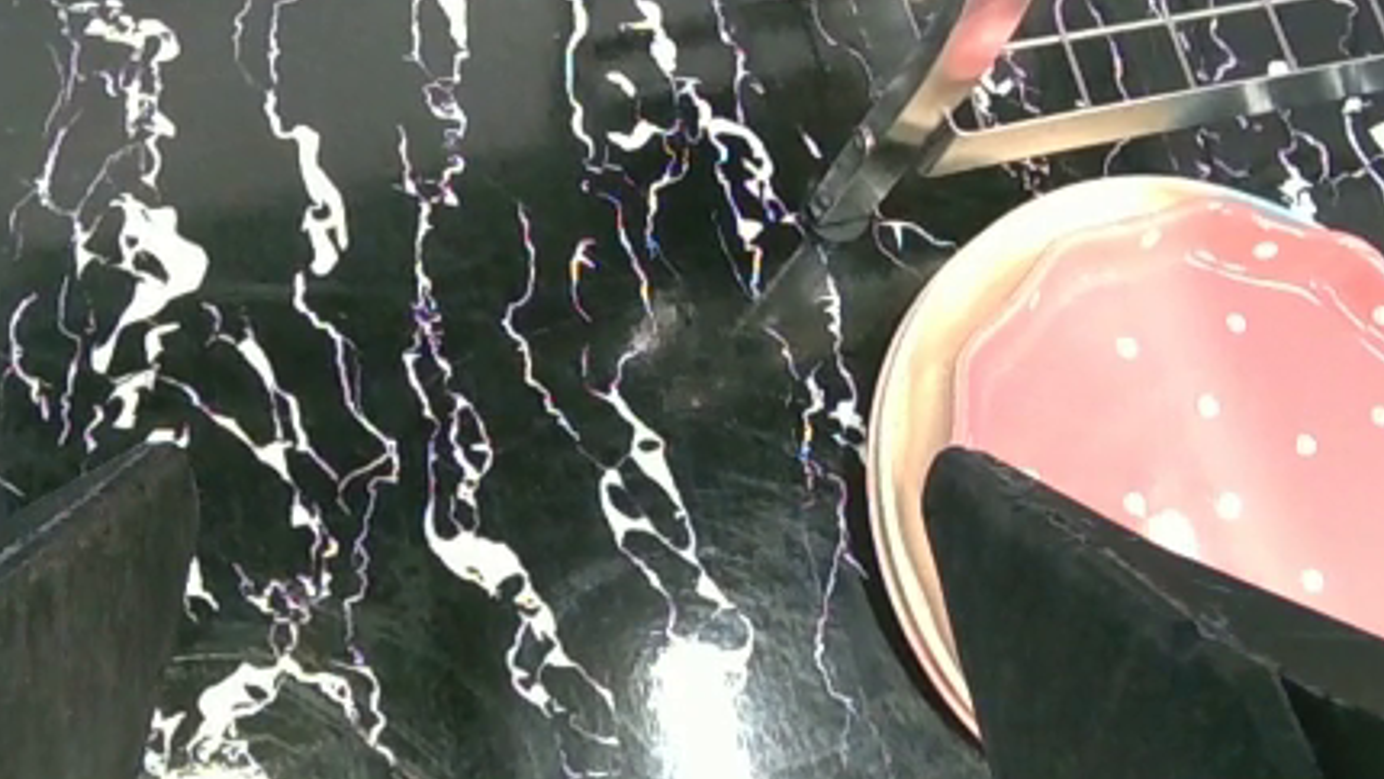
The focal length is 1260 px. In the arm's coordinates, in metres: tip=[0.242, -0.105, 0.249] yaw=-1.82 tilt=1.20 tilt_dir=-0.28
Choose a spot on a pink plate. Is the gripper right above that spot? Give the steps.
Pink plate: pixel (1243, 426)
Spot straight below the gripper: (494, 646)
Offset right in the picture ≈ 0.229 m
Offset up in the picture ≈ 0.069 m
Picture right, in the arm's axes = (cos(yaw), sin(yaw)) = (cos(-1.82), sin(-1.82)) = (-0.247, -0.969)
Picture up, in the arm's axes = (-sin(yaw), cos(yaw)) = (0.969, -0.247)
Move = offset right * picture right + offset up * picture up = 0.229 * (-0.247, -0.969) + 0.069 * (0.969, -0.247) = (0.010, -0.239) m
Goal = tip + move = (0.242, -0.105) + (0.010, -0.239) = (0.252, -0.344) m
Distance to move = sqrt(0.010^2 + (-0.239)^2) = 0.239 m
Lined up (within 0.02 m)? 0.239 >= 0.02, so no
